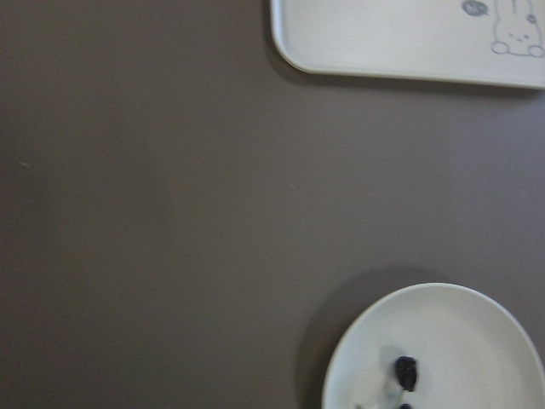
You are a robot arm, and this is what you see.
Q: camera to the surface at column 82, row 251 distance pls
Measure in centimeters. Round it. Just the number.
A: 31
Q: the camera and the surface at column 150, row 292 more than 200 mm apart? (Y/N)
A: Y
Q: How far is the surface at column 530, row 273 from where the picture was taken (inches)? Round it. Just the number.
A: 15
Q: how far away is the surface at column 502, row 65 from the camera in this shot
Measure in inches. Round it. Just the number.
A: 15
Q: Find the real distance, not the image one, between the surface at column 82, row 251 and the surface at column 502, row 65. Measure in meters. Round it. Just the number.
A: 0.41
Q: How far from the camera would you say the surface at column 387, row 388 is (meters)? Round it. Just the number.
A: 0.33
